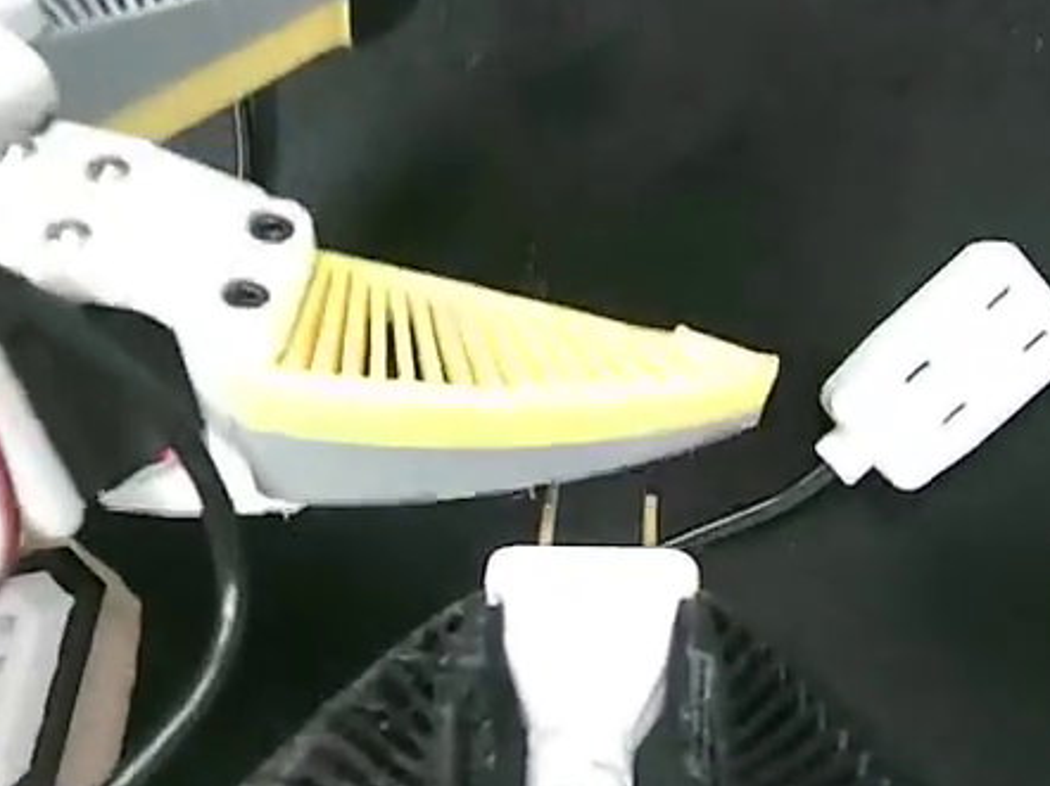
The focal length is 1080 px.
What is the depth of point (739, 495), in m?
0.25
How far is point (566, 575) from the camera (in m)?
0.14
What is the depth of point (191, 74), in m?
0.17
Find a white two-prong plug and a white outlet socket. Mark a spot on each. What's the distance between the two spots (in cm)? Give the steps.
White two-prong plug: pixel (587, 616), depth ≈ 13.2 cm
White outlet socket: pixel (958, 362), depth ≈ 22.3 cm
Difference in the image plane ≈ 8.3 cm
Depth difference = 22.3 − 13.2 = 9.1 cm
Straight-line distance = √(difference in the image plane² + depth difference²) = √(8.3² + 9.1²) = 12.3 cm
